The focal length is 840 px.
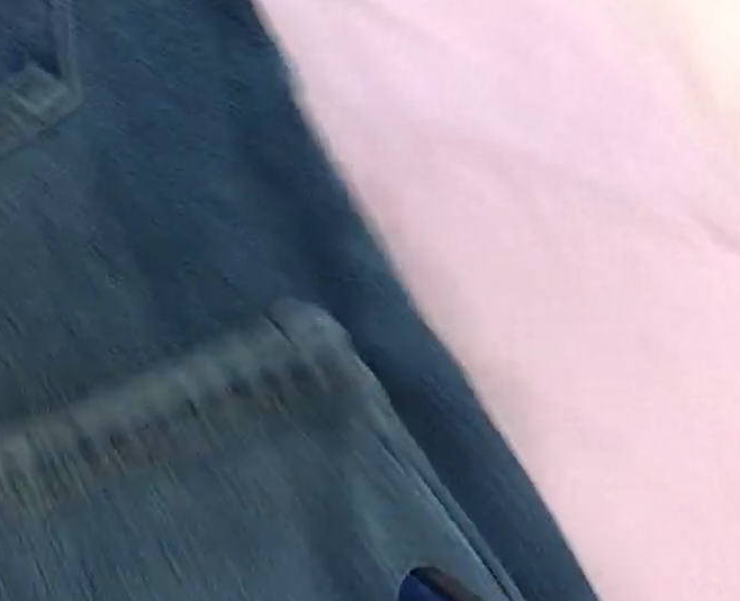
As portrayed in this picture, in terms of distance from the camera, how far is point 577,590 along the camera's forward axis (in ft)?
0.607

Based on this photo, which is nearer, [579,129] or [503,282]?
[503,282]

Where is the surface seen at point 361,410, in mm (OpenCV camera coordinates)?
(-2, 26, 201)

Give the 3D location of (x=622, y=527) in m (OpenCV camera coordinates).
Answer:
(0.066, 0.055, 0.201)

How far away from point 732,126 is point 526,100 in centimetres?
8.9

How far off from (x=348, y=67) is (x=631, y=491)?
158mm

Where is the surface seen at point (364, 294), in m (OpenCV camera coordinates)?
(-0.001, -0.001, 0.219)

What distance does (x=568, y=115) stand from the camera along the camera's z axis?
28.0cm

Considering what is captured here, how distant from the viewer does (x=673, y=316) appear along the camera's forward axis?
9.53 inches

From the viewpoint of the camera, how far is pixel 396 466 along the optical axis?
19.5 centimetres

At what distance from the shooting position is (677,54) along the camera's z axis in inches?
12.38

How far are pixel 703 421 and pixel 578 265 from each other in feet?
0.190

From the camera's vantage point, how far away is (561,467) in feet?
0.674

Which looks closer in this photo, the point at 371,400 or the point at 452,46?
the point at 371,400

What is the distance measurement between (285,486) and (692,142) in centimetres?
19.9

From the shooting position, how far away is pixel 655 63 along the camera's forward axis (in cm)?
30.8

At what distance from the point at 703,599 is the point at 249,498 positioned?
12.1cm

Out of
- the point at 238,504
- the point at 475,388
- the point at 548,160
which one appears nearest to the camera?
the point at 238,504

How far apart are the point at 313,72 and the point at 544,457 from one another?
0.142m

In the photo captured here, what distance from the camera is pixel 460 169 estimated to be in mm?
254

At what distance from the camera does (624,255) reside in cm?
25.0

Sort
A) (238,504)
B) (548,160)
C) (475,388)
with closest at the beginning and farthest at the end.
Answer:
(238,504) < (475,388) < (548,160)
